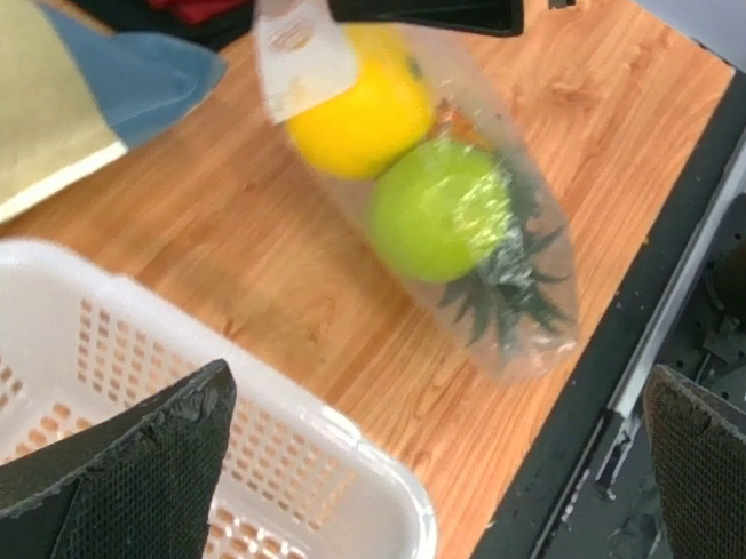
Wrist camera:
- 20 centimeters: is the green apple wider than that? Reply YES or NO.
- NO
